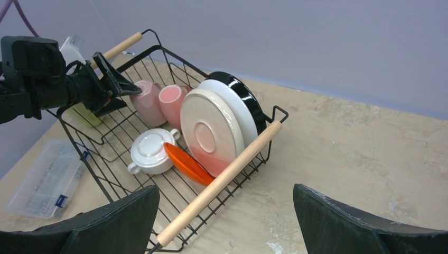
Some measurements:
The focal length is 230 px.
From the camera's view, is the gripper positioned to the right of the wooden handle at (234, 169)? No.
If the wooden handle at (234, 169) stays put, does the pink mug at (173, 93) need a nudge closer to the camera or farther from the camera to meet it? Closer.
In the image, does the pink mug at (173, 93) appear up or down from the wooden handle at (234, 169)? Up.
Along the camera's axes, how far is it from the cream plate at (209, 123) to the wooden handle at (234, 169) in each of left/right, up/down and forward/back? 4.7 centimetres right, 7.3 centimetres down and 12.1 centimetres back.
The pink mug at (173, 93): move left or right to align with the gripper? Right.
